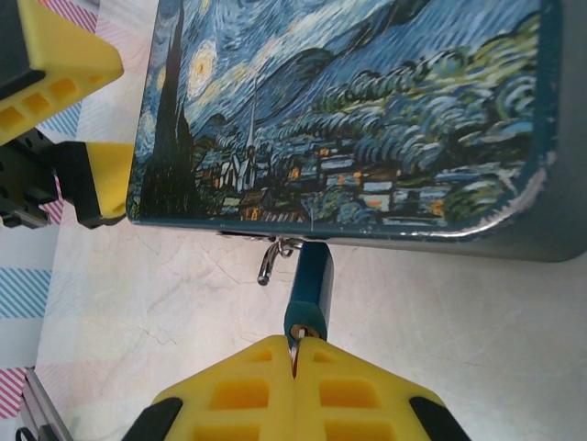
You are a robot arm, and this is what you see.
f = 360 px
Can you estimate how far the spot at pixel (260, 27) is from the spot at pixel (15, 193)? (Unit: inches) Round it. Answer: Approximately 6 inches.
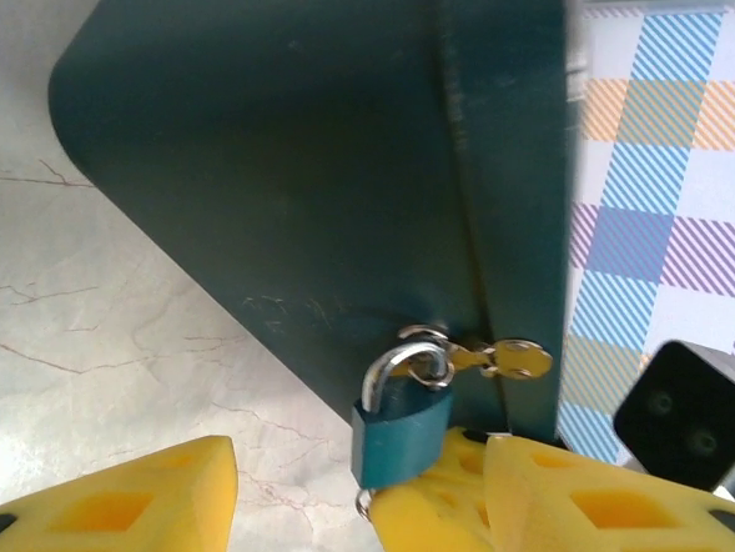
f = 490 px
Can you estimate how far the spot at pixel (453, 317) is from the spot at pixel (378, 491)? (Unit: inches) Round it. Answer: Approximately 2 inches.
